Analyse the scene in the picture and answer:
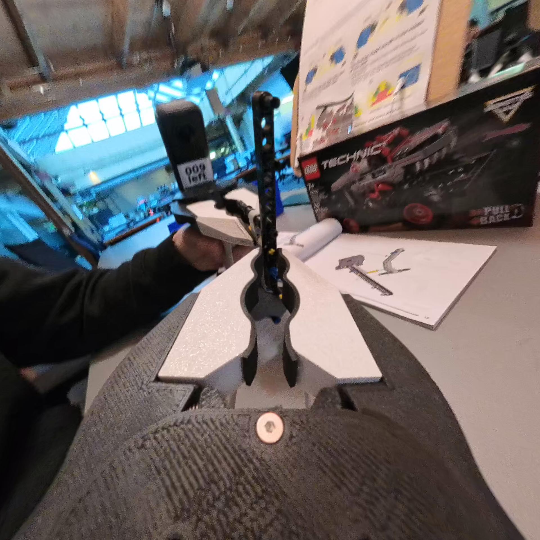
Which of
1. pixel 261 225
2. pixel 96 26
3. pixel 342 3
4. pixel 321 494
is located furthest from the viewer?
pixel 96 26

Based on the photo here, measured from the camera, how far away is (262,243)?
0.150 m

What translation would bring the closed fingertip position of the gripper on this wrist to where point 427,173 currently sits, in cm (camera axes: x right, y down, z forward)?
(18.4, -9.8, 11.3)

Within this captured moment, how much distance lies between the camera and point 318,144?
481 millimetres

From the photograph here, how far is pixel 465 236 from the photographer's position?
261 mm

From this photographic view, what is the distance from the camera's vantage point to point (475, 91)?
0.680 ft

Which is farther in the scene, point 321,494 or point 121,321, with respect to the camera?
point 121,321

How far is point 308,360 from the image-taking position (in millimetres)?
68

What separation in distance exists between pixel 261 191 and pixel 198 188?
0.172 meters

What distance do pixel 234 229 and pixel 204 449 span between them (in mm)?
145

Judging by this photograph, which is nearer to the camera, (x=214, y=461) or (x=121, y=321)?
(x=214, y=461)

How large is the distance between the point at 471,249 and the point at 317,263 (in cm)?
17.3

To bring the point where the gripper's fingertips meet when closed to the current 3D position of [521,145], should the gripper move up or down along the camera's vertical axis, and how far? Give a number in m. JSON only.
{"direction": "up", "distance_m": 0.099}

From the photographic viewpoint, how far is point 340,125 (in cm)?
43.9

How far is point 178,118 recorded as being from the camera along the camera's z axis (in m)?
0.222

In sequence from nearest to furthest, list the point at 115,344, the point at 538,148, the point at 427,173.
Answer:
1. the point at 538,148
2. the point at 427,173
3. the point at 115,344

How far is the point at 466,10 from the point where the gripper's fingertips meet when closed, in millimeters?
413

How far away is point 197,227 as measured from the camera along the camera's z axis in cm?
20.4

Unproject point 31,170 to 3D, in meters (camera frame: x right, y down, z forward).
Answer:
(-4.847, -2.030, 4.613)

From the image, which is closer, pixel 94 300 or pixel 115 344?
pixel 94 300

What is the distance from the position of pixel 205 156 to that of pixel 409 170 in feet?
0.801

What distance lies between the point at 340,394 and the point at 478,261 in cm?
24.8

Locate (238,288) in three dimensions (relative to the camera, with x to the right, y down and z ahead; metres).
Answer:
(-0.014, 0.008, 0.097)

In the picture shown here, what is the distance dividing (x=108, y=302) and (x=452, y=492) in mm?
395

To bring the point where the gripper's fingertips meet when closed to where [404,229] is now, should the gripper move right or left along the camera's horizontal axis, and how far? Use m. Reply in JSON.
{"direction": "right", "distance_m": 0.190}

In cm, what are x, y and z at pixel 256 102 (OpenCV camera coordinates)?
(-0.6, -7.5, 10.1)

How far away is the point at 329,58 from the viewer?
44.9 centimetres
